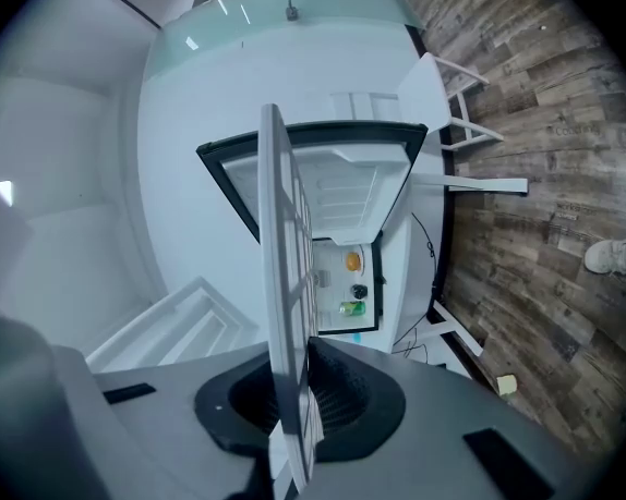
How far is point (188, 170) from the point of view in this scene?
929mm

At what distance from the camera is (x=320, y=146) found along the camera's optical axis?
0.757ft

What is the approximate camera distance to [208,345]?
999 millimetres

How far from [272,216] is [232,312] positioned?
1387 millimetres

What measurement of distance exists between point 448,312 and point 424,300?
0.675ft

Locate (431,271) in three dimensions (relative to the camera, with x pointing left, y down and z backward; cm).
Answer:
(-84.5, 14.7, -103.4)

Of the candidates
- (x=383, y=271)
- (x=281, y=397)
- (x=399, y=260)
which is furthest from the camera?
(x=383, y=271)

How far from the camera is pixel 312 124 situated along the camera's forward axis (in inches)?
8.15

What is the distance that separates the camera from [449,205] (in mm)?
953

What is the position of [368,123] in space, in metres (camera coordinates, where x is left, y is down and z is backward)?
(-0.083, -0.188, -0.207)

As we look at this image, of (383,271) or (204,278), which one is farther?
(204,278)

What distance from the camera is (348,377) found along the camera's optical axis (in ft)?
0.218

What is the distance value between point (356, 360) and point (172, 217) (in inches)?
58.10

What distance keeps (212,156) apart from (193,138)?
113.7 cm

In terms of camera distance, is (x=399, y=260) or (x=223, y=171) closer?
(x=223, y=171)

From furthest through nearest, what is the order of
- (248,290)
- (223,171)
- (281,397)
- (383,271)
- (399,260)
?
1. (248,290)
2. (383,271)
3. (399,260)
4. (223,171)
5. (281,397)

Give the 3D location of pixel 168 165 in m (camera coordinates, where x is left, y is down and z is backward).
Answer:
(1.079, -0.662, -0.914)

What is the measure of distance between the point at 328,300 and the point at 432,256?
78.8cm

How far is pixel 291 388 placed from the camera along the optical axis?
0.206 feet

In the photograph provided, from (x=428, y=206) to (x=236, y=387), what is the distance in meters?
1.241

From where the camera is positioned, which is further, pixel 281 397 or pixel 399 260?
pixel 399 260

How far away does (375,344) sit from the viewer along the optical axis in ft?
2.349

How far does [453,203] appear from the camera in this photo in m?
0.948
